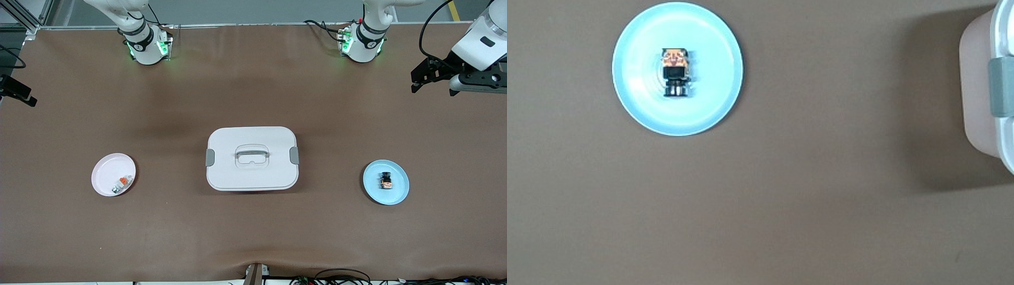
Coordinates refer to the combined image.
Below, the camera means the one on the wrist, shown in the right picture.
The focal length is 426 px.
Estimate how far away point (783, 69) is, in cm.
61.0
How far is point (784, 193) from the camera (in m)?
0.63
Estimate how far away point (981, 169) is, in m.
0.62
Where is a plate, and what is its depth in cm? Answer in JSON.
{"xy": [715, 99], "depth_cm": 60.9}
